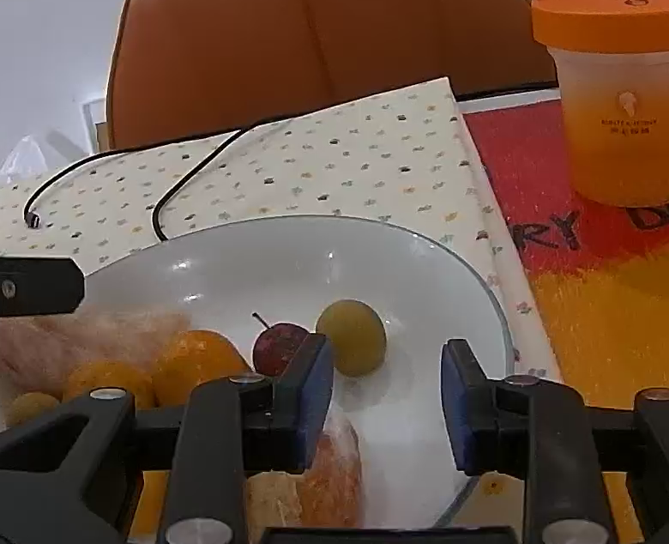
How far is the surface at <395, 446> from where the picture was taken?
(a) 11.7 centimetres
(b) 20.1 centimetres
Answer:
b
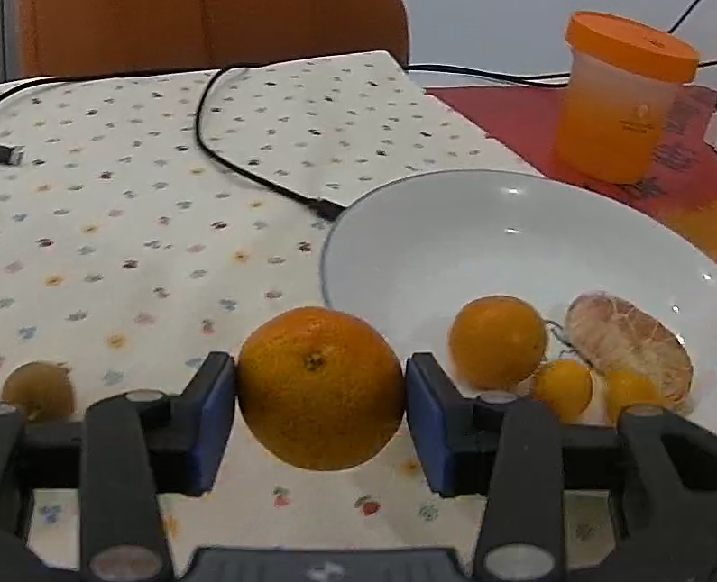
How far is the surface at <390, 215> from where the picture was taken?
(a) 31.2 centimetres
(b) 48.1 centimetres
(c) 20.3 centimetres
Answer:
a
